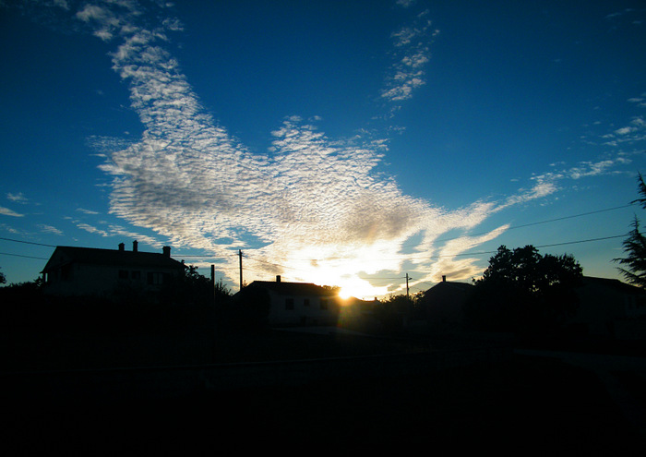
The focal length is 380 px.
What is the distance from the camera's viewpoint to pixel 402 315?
5666cm

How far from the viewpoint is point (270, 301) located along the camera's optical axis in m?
43.5

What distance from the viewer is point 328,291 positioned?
5191 centimetres

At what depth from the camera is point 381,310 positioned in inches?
1661

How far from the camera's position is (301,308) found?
4762 centimetres

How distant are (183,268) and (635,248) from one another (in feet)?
130

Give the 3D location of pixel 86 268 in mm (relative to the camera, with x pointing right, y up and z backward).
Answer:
(-23031, -3861, -36969)

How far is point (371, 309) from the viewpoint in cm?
5838

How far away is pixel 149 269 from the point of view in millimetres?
40719

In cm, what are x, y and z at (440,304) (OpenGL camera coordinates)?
(1777, -1143, -5738)

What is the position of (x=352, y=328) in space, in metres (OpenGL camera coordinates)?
(3.19, -10.94, -41.72)

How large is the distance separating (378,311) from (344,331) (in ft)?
28.3

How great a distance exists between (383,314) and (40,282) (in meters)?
30.9

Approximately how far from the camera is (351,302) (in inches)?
2304

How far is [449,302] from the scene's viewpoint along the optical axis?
55.5 meters
